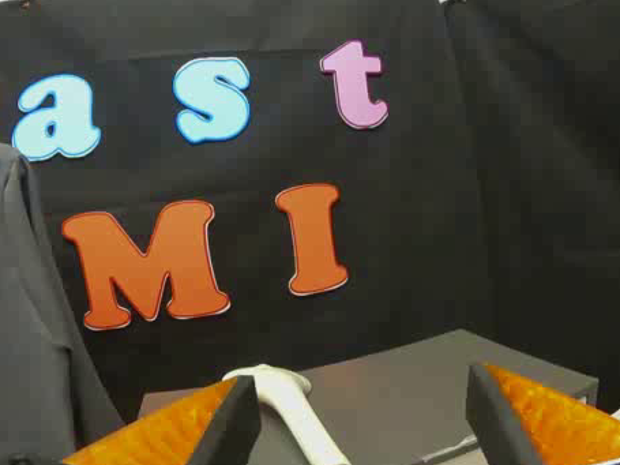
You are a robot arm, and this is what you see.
* **estimated depth of the spot at (x=266, y=57):** 1139 millimetres
* **the garment steamer at (x=308, y=419) camera distance:** 432 millimetres
* **camera range to the spot at (x=398, y=60):** 1286 millimetres
* **viewer distance to the spot at (x=240, y=225):** 1109 millimetres
* **the spot at (x=176, y=161) depth from viewpoint:** 1055 millimetres
* **the spot at (x=393, y=33) range from camera:** 1286 millimetres
